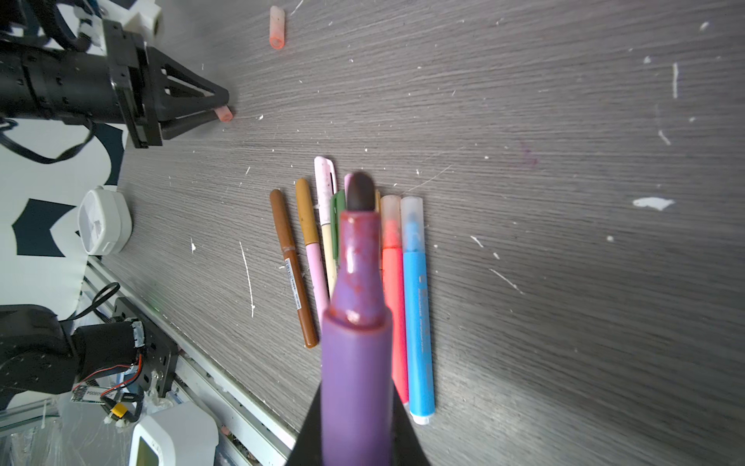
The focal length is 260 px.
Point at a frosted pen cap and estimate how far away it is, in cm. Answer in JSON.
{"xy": [412, 204], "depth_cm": 17.7}
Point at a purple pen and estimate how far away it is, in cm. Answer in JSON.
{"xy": [345, 389], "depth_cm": 5.0}
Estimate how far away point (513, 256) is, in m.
0.152
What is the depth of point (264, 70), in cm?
29.8
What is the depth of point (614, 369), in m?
0.125
